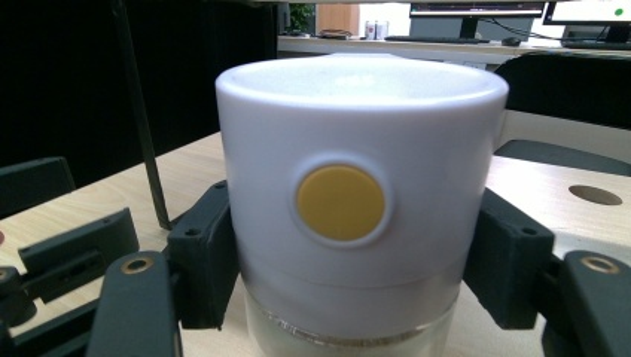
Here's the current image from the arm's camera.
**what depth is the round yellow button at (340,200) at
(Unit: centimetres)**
It's 5.8 cm away.

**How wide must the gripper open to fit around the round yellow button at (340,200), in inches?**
Close to 0.6 in.

